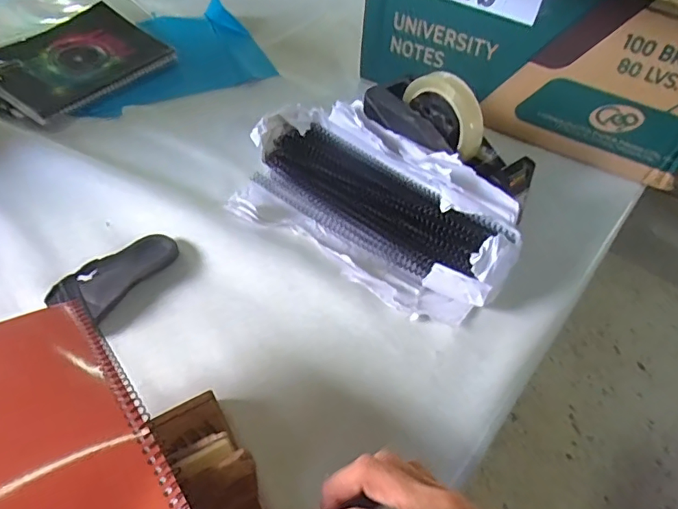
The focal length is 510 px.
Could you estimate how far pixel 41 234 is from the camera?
52.0cm

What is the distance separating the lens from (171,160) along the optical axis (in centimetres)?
60.5

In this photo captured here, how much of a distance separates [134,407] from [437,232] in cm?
32.8

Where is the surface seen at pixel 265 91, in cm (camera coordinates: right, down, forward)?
(-10.1, -22.5, 70.2)

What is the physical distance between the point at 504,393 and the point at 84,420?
326mm

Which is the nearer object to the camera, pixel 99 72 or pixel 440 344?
pixel 440 344

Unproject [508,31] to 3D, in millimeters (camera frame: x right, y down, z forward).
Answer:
(197, -259, 585)

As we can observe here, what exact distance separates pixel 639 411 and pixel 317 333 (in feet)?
3.99

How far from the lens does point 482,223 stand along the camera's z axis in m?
0.50

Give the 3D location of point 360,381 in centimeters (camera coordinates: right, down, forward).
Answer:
(1.8, 10.9, 43.6)

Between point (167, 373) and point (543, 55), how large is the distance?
20.77 inches

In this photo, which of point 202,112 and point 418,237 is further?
point 202,112

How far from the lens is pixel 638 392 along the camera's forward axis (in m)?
1.34

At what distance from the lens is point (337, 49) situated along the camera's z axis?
827 mm

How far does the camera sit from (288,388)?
0.43 m

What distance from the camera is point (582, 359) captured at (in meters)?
1.37

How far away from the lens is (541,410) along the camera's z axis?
1270mm

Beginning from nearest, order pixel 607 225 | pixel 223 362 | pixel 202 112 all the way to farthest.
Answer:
1. pixel 223 362
2. pixel 607 225
3. pixel 202 112

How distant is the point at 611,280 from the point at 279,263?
1375 mm

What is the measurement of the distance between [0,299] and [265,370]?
0.849 feet

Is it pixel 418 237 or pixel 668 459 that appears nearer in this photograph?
pixel 418 237

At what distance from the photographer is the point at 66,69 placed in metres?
0.67

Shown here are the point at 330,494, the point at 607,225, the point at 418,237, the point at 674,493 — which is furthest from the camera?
the point at 674,493
